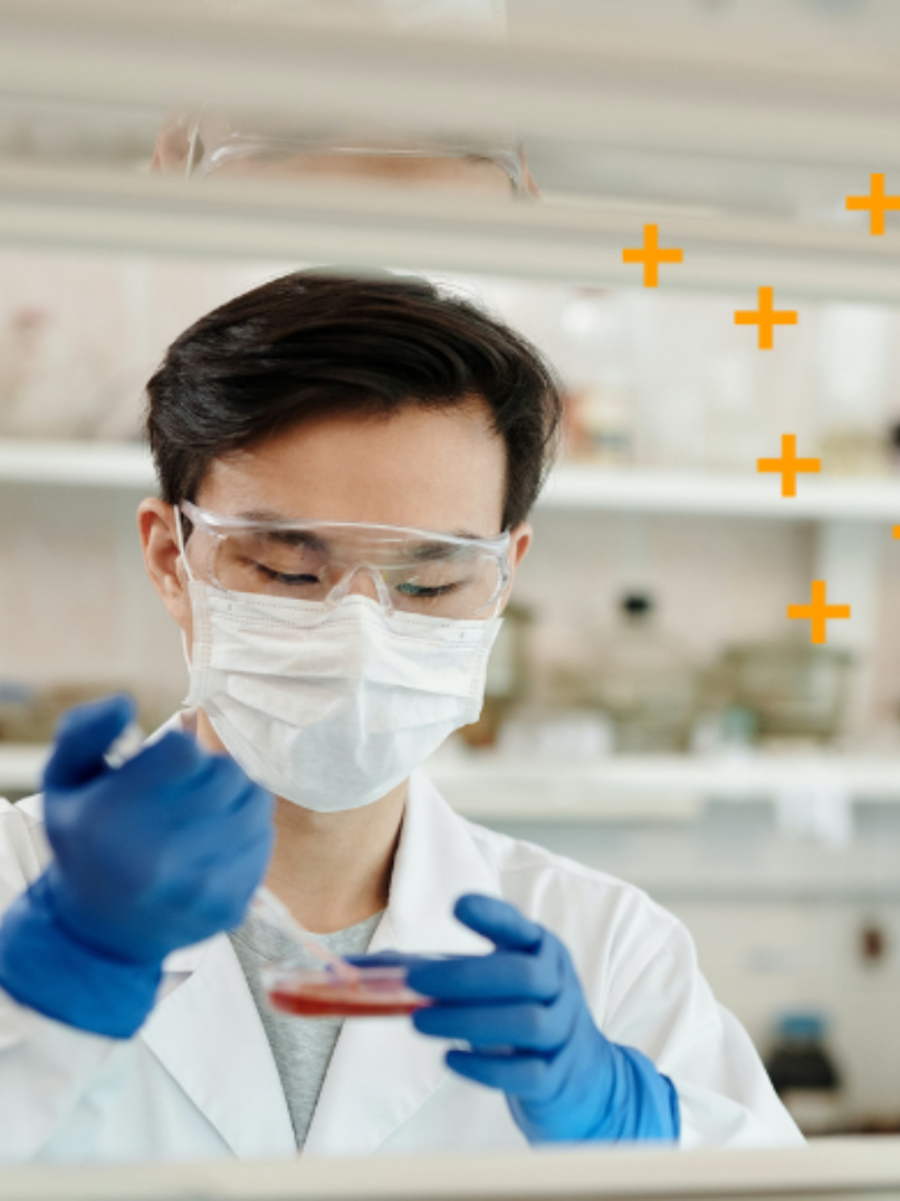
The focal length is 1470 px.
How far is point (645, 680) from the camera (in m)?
2.621
